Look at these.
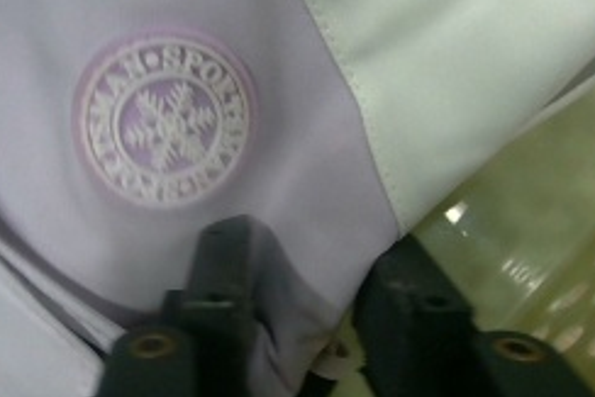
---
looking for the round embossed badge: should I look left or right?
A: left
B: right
A
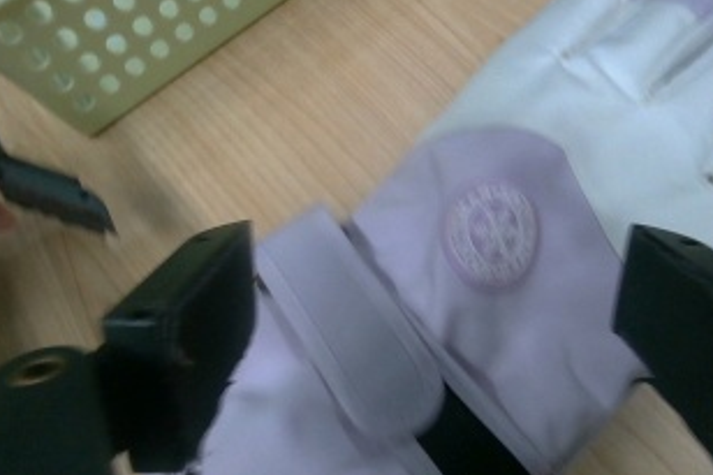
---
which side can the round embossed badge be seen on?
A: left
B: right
B
